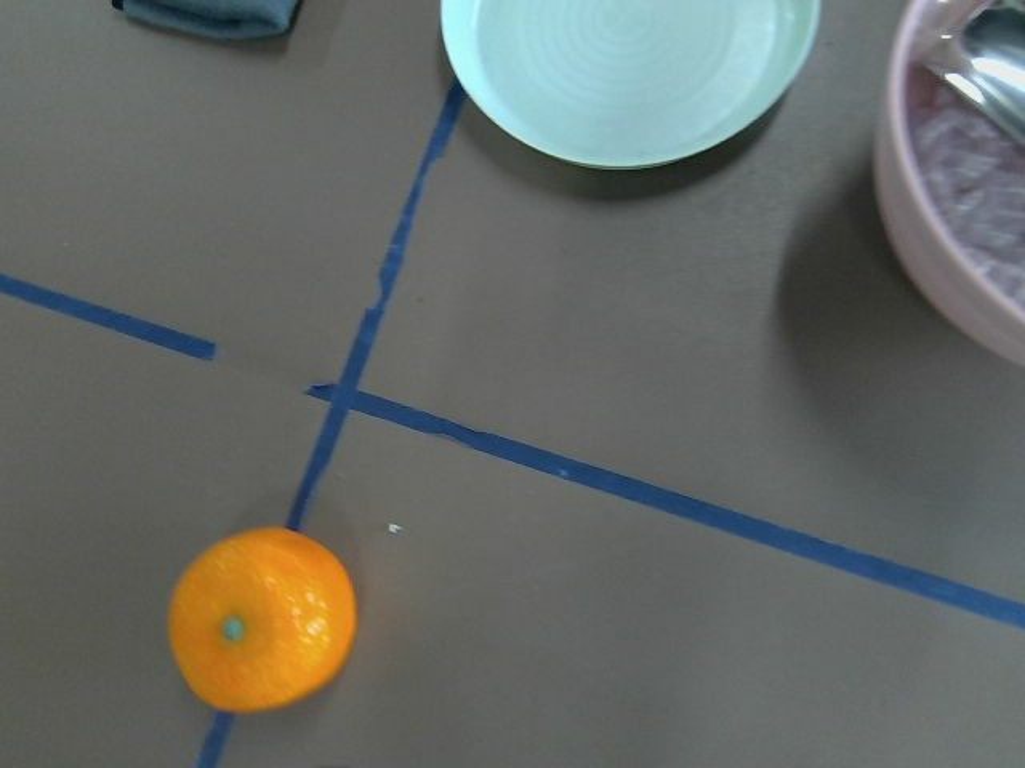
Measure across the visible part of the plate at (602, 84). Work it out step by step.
Physical size ≈ 15.9 cm
Opposite edges: (463, 84), (788, 84)
Apparent size = 788 - 463 = 325 px
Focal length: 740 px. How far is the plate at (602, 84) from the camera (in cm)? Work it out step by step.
Depth = focal length × physical size / apparent size = 740 × 15.9 / 325 = 36.2 cm
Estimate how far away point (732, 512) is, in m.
0.332
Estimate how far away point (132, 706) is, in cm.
34.5
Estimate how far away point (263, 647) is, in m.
0.287
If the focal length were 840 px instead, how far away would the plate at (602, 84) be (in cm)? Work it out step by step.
Depth = focal length × physical size / apparent size = 840 × 15.9 / 325 = 41.1 cm
